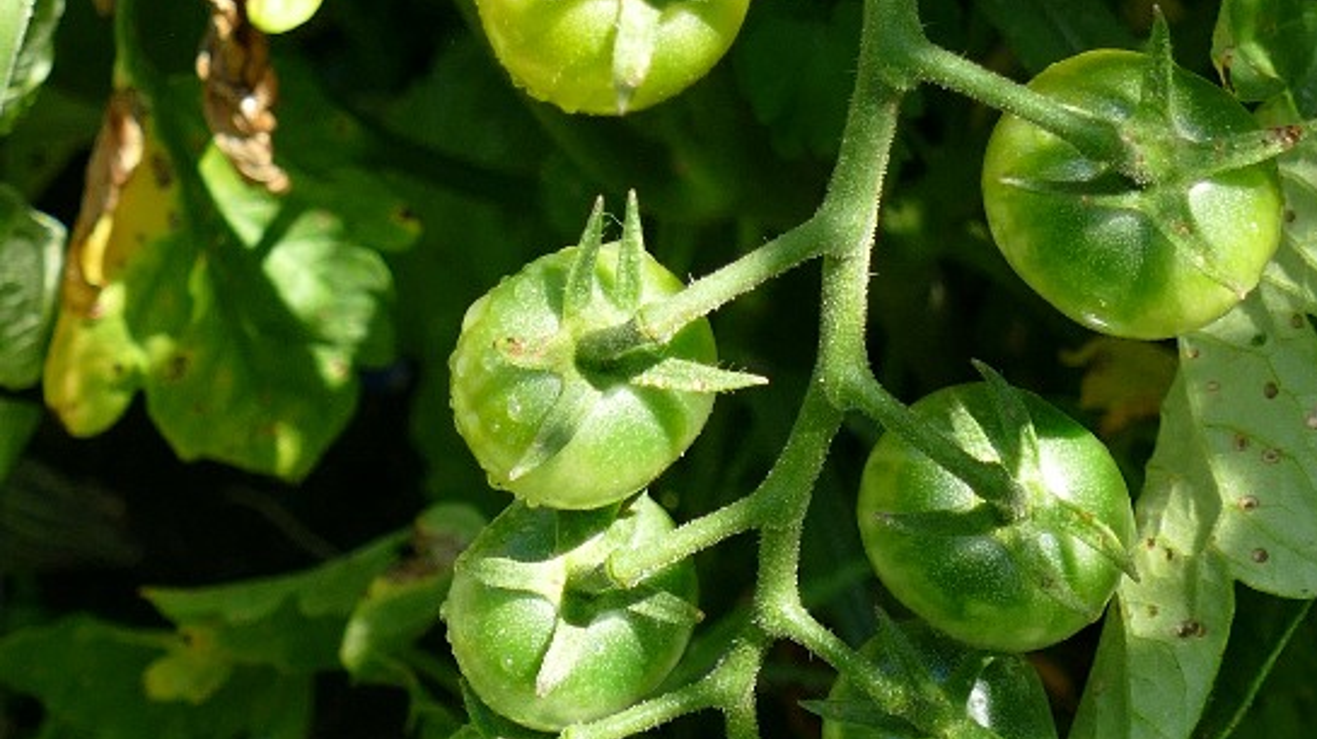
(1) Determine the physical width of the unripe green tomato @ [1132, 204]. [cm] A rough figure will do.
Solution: A grasp on the unripe green tomato @ [1132, 204] requires a jaw opening of about 2 centimetres.
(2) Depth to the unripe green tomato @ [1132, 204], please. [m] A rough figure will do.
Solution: The camera sees the unripe green tomato @ [1132, 204] at a depth of 0.28 metres.
